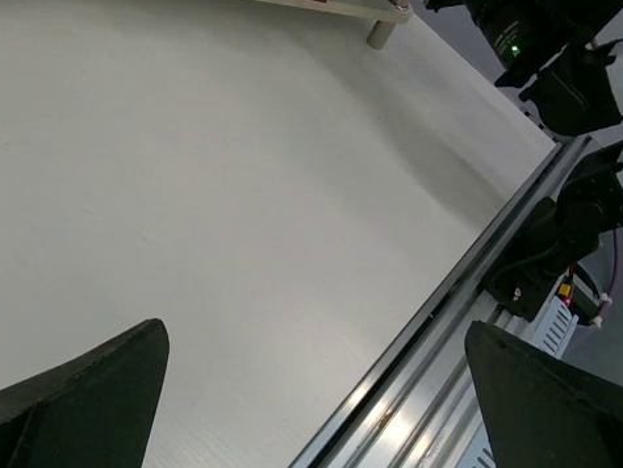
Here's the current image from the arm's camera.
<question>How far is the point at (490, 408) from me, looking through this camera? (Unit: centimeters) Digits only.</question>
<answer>12.3</answer>
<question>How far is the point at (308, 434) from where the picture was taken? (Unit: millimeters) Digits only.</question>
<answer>400</answer>
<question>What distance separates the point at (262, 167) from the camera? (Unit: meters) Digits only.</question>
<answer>0.524</answer>
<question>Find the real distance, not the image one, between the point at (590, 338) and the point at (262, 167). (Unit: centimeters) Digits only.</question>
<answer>41.8</answer>
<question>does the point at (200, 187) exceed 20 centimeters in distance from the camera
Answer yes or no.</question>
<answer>Yes.</answer>
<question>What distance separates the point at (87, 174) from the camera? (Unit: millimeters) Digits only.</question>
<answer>451</answer>
